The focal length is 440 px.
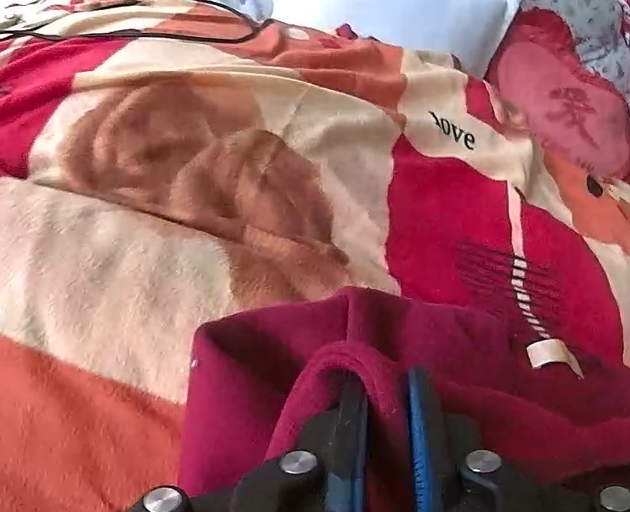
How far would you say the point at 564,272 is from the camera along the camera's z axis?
360 millimetres

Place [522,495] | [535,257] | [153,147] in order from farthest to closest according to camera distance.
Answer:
[535,257], [153,147], [522,495]

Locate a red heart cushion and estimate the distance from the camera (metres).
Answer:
(568,109), 0.665 metres

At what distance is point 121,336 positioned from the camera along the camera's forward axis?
0.17 metres

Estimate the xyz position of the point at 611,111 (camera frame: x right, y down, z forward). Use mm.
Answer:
(569, -297, 678)

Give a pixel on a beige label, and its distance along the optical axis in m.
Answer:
(554, 356), 0.229 m

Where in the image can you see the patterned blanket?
[92, 252]

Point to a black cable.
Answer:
(120, 35)

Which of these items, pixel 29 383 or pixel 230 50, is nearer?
pixel 29 383

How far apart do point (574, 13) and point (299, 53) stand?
69.6 cm

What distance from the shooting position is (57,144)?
8.67 inches

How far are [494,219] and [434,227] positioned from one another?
0.07m

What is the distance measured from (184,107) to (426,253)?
20.3cm

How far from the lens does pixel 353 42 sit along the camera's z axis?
0.42m

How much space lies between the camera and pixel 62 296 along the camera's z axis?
0.17m

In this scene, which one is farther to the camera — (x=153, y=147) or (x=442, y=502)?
(x=153, y=147)

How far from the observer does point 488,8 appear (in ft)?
1.96

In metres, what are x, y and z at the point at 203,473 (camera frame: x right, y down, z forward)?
(-0.042, 0.076, 0.138)

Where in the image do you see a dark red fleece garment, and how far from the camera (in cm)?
[497,401], 13.2 cm

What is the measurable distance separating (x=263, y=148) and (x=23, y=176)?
155 mm

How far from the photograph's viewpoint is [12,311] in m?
0.16

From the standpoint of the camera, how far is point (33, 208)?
17.6cm
